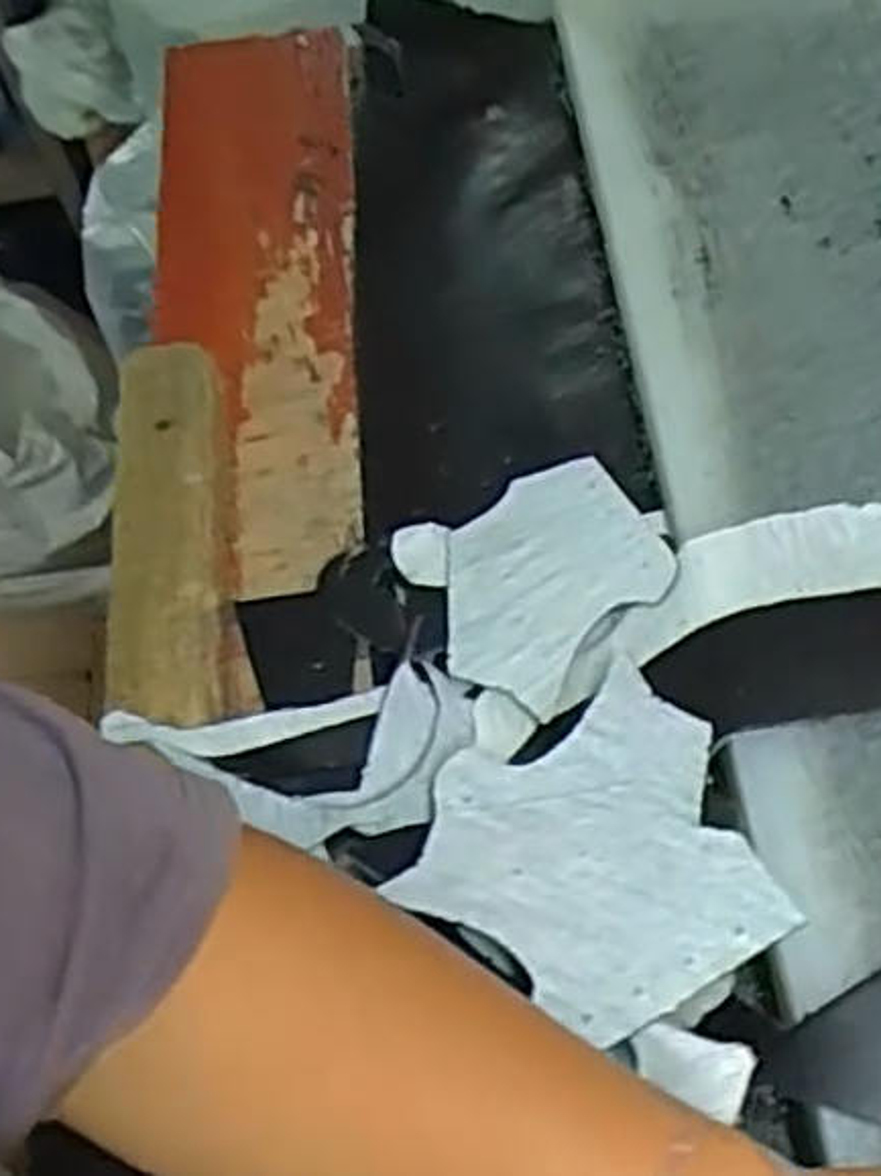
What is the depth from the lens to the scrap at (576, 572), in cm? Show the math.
Edges: (621, 488), (454, 675)
True size across the view ≈ 10.9 cm
Apparent size = √((621 - 454)² + (675 - 488)²) = 251 px
Focal length ≈ 1250 px
Distance = focal length × true size / apparent size = 1250 × 10.9 / 251 = 54.3 cm
